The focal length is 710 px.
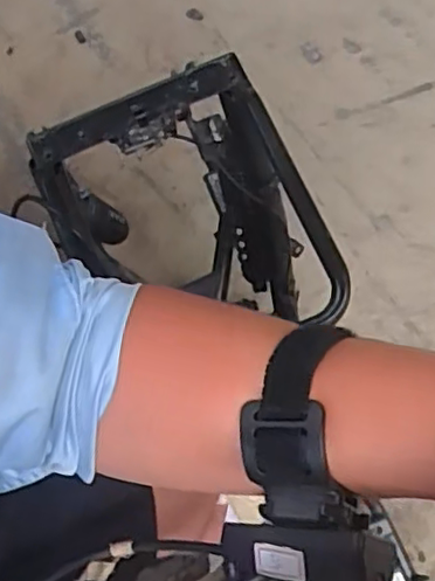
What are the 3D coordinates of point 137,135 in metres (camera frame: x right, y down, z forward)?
(-0.075, -0.145, 0.659)

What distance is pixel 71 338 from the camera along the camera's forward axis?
32.6 centimetres

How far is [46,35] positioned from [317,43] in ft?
1.496

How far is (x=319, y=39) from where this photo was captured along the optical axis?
120.6 cm

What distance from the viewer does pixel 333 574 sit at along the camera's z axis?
29.3 cm

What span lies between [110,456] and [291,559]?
4.09 inches

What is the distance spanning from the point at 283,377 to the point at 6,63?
3.346 ft

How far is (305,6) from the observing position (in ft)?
4.035

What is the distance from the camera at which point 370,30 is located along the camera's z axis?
1223 millimetres

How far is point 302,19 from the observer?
3.985 ft

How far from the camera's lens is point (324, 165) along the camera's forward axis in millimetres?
1153

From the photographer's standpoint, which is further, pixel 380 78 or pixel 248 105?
pixel 380 78

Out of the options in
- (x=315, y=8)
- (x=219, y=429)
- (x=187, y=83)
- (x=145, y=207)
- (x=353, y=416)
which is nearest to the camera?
(x=353, y=416)

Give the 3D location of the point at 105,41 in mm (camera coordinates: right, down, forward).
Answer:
(-185, -413, 1164)

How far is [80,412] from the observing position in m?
0.326

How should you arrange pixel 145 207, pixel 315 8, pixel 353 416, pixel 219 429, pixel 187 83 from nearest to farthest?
1. pixel 353 416
2. pixel 219 429
3. pixel 187 83
4. pixel 145 207
5. pixel 315 8

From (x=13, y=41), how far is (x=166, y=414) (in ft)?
3.295

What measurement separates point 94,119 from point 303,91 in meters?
0.635

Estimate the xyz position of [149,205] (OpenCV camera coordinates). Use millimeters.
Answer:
(-108, -134, 1111)

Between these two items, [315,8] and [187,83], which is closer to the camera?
[187,83]

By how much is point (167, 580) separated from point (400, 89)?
2.771 ft

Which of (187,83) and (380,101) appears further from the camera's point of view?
(380,101)

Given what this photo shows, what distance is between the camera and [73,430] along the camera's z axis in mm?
333
